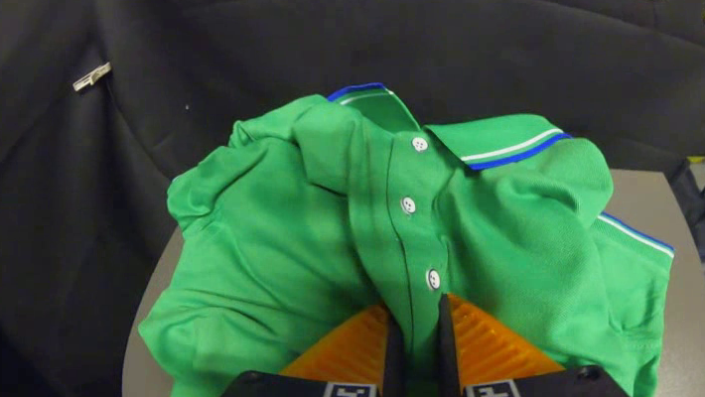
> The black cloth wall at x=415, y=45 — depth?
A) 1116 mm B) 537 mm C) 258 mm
B
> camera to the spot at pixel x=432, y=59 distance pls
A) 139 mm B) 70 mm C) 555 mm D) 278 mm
C
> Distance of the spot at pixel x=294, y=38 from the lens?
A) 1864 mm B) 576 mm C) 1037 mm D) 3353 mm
B
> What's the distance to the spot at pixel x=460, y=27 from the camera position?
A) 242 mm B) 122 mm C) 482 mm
C
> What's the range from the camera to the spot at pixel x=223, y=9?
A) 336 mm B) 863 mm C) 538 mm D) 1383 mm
C
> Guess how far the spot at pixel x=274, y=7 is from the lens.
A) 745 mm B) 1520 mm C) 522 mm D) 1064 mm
C
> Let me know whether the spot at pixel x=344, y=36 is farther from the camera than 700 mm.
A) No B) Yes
A
